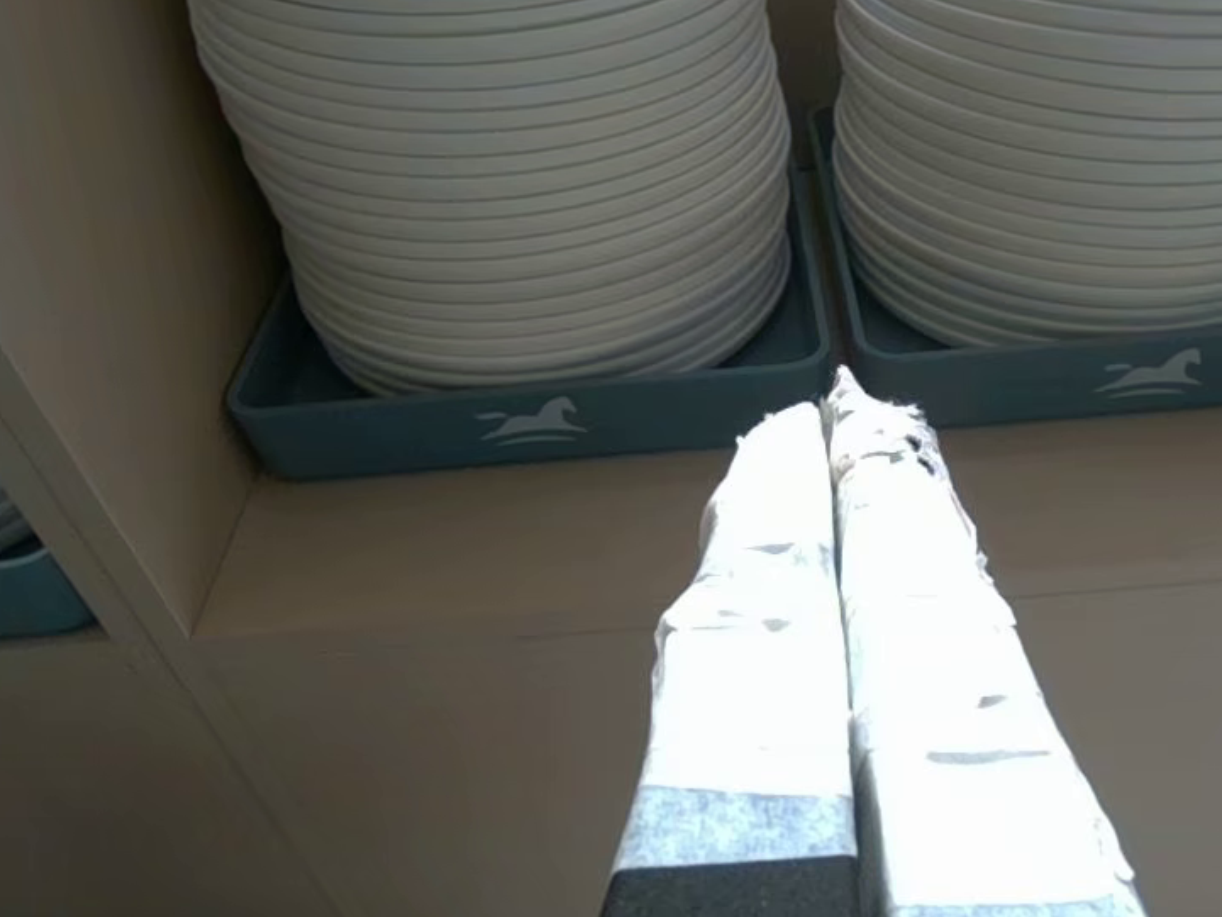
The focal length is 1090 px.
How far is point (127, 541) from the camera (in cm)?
37.3
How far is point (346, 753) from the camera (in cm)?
44.2
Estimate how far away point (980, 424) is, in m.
0.445
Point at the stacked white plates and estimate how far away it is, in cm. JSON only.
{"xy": [533, 133], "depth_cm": 37.8}
